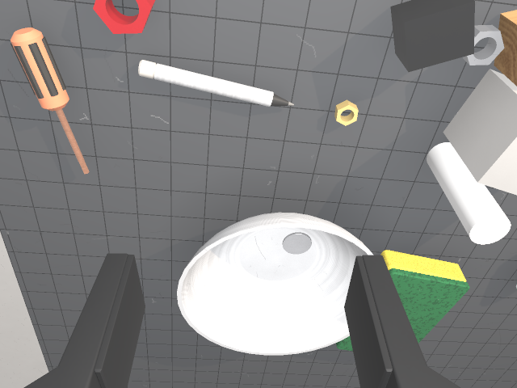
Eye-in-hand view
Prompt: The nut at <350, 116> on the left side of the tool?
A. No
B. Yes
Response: A

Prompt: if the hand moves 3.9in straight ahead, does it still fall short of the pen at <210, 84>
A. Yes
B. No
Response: A

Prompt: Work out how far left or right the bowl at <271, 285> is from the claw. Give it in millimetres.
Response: 17mm to the right

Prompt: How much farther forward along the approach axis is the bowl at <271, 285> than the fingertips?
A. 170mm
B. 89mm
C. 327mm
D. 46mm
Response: A

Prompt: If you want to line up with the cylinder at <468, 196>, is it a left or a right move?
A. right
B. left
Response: A

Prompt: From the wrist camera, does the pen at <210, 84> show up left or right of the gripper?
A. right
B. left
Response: B

